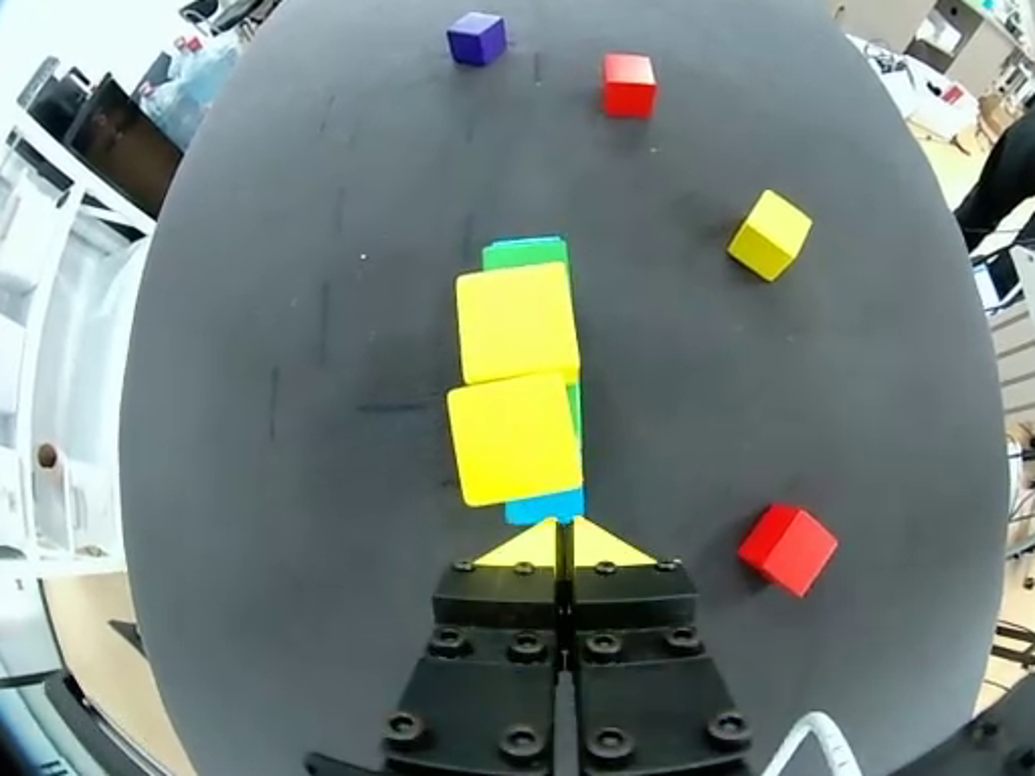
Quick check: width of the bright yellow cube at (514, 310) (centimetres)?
It's about 3.1 centimetres across.
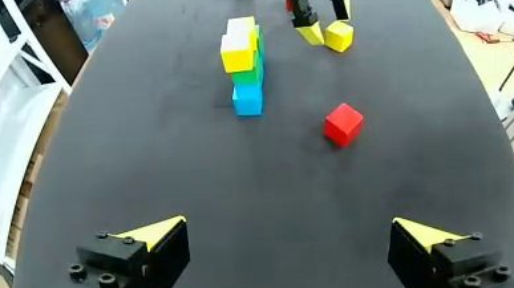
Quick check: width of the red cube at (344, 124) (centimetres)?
It's about 3.7 centimetres across.
